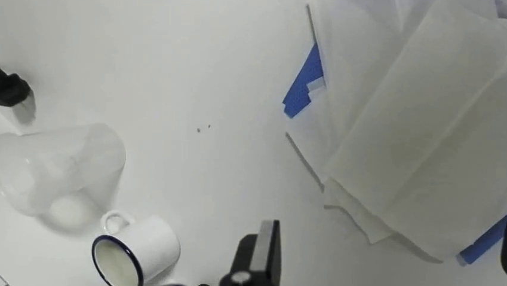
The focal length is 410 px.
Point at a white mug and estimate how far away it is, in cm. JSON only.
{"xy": [135, 250], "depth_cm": 53.2}
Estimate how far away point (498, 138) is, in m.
0.339
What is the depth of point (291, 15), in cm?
39.7
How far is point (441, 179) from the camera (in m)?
0.377
